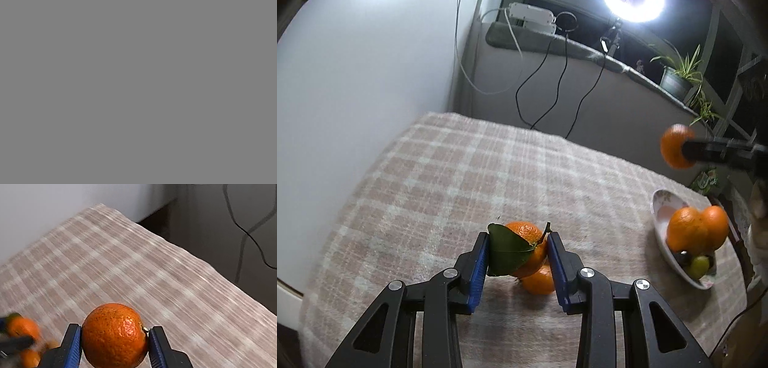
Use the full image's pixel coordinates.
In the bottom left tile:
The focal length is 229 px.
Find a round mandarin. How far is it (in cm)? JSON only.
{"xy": [114, 338], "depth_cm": 10.6}
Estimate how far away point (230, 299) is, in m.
0.26
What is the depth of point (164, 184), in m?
0.57
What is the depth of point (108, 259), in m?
0.34
